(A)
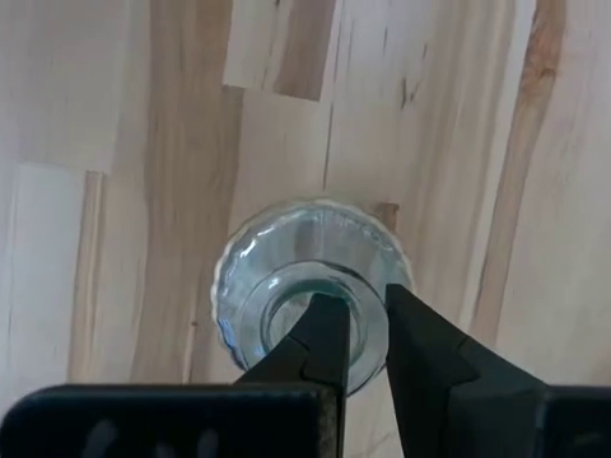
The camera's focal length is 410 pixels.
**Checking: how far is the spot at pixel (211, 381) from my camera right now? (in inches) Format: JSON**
{"estimate_in": 8}

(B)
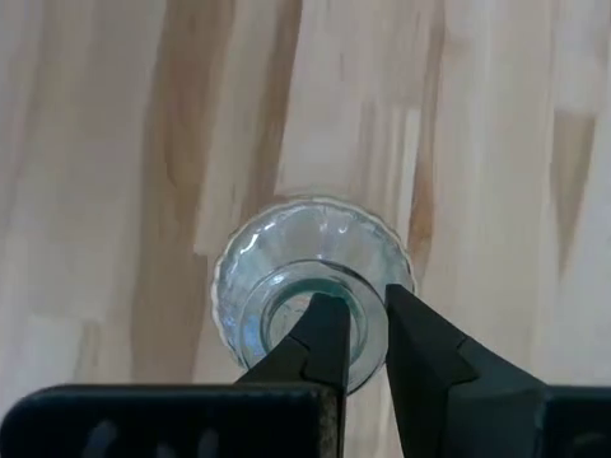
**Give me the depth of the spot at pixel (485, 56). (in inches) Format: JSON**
{"estimate_in": 11}

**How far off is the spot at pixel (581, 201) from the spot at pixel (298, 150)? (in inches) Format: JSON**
{"estimate_in": 8}

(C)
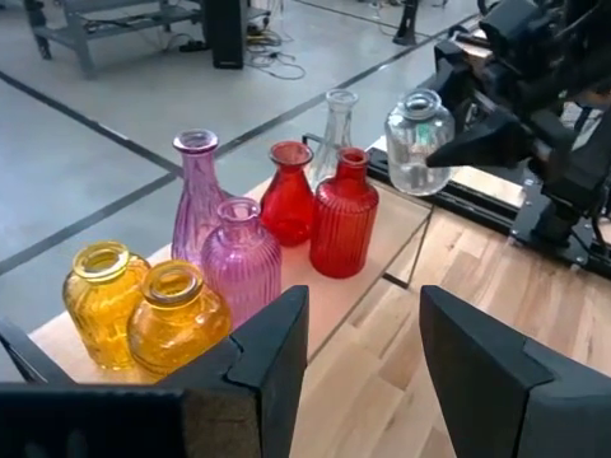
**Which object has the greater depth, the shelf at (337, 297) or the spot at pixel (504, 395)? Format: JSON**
{"estimate": "shelf at (337, 297)"}

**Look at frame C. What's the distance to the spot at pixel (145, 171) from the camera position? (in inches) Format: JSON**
{"estimate_in": 90}

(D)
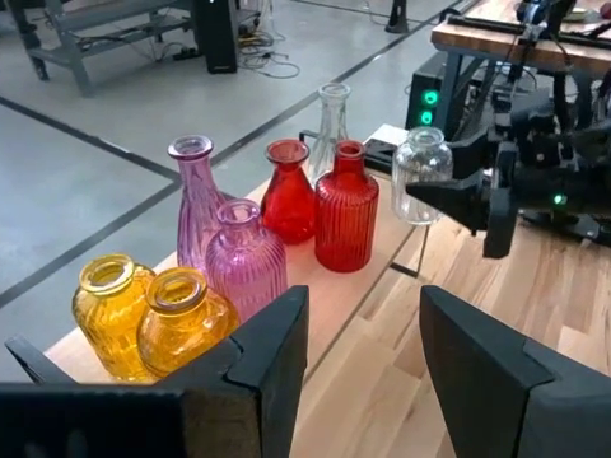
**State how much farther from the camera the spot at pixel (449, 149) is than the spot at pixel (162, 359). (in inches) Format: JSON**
{"estimate_in": 6}

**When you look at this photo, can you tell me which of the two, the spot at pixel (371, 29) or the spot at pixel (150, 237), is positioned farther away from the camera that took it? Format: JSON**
{"estimate": "spot at pixel (371, 29)"}

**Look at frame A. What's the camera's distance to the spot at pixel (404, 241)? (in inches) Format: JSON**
{"estimate_in": 7}

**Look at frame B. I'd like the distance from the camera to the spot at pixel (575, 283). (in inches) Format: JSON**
{"estimate_in": 10}

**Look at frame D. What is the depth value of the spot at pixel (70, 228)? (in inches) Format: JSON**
{"estimate_in": 80}

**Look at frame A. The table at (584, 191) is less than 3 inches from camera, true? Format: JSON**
{"estimate": false}

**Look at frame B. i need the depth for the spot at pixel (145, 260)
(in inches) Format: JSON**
{"estimate_in": 10}

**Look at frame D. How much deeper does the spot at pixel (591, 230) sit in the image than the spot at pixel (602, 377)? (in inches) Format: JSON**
{"estimate_in": 23}

